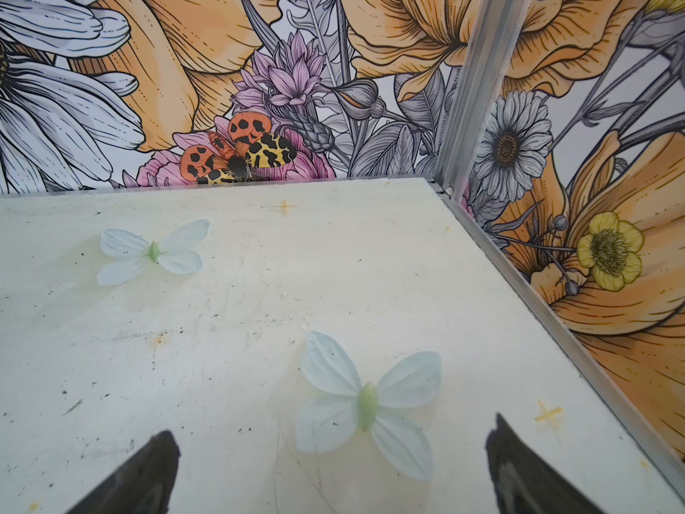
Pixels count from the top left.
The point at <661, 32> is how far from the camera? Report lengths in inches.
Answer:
Roughly 9.5 inches.
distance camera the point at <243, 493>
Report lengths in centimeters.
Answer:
Roughly 16.6 centimeters from the viewpoint.
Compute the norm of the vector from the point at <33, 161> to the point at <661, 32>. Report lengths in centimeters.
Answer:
Approximately 61.2 centimeters.
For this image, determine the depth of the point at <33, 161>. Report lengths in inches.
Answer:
Looks like 14.3 inches.
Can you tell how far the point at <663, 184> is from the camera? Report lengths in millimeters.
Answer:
About 245 millimeters.
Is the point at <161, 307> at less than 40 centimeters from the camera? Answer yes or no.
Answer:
Yes.
